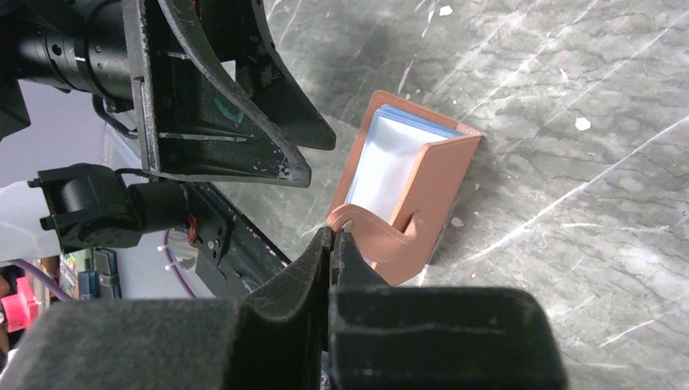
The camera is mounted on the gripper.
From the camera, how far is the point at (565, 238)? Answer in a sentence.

Along the camera's viewing axis, the point at (565, 238) is 8.1 inches out.

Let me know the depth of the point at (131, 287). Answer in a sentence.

Measured from the camera, the point at (131, 287) is 24.9 inches away.

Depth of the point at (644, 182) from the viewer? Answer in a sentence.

Measured from the camera, the point at (644, 182) is 7.1 inches away.

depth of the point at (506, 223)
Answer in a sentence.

The picture puts the point at (506, 223) at a depth of 8.9 inches.

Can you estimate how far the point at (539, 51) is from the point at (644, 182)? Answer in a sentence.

The 3D distance between the point at (644, 182) and the point at (539, 51) comes to 3.5 inches.

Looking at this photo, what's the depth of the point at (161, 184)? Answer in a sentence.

The point at (161, 184) appears at a camera distance of 17.3 inches.

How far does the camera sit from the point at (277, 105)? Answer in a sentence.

Seen from the camera, the point at (277, 105) lies at a depth of 9.9 inches.

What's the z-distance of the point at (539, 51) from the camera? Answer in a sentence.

In this image, the depth of the point at (539, 51) is roughly 8.0 inches.

